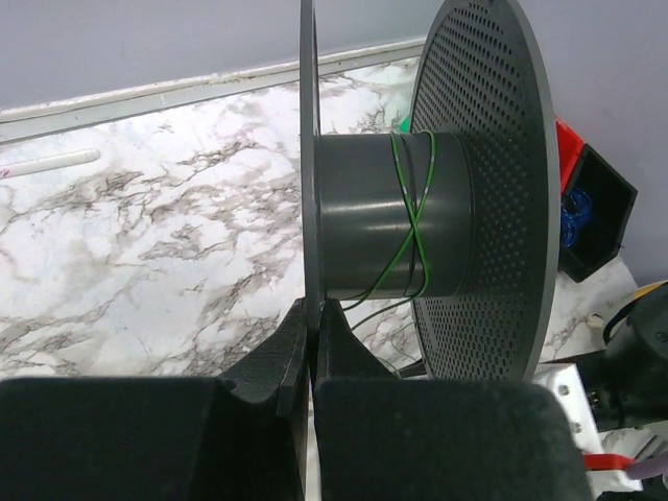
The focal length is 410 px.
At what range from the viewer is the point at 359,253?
0.167 metres

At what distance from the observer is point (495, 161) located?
0.480 feet

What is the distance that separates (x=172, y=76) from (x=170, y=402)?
1.869 ft

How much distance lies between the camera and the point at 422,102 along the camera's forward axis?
0.713 ft

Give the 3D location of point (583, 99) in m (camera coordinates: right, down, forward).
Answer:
(0.431, -0.273, 0.708)

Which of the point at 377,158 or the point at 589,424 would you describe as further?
the point at 589,424

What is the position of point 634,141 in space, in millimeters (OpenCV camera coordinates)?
(490, -188, 668)

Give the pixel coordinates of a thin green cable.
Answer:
[413, 224]

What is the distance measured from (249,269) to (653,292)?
0.378 metres

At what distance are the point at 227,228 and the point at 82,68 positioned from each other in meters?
0.226

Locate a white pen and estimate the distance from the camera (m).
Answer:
(52,161), 0.437 m

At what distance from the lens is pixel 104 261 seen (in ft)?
1.413

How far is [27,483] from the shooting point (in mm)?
29

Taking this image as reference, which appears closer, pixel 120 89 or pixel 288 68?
pixel 120 89

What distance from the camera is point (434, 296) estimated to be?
0.181 meters

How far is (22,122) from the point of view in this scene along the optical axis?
17.37 inches

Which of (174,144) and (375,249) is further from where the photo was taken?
(174,144)

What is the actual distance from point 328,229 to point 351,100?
0.492 m

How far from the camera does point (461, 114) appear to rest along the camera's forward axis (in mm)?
171
